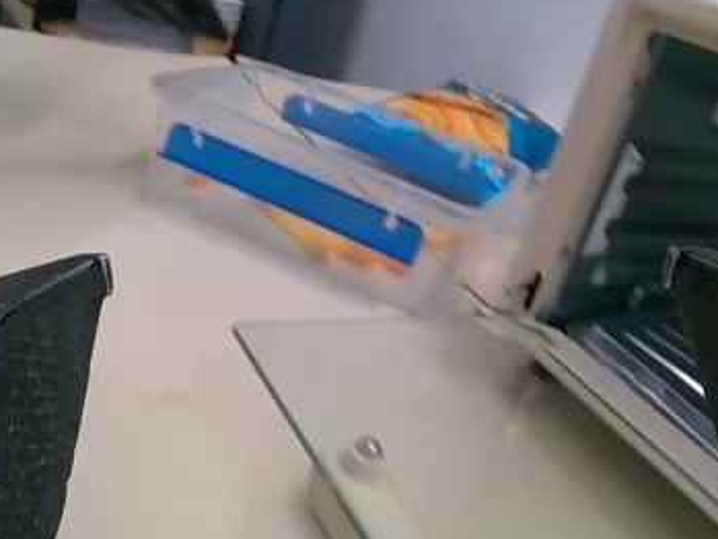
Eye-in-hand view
Along the camera's viewing axis, pixel (184, 147) is 16.6 inches out.
The vector from pixel (184, 147) to pixel (25, 344) has a length of 14.0 inches.
The camera's distance to pixel (25, 344) comes out to 3.1 inches.
Looking through the camera, pixel (554, 321) is about 14.9 inches away.
Measured from the camera, pixel (424, 317) is 16.8 inches away.
Measured from the camera, pixel (1, 412) is 2.8 inches away.
When pixel (68, 418) and pixel (260, 496) are compared by distance to the camera, the closer is pixel (68, 418).
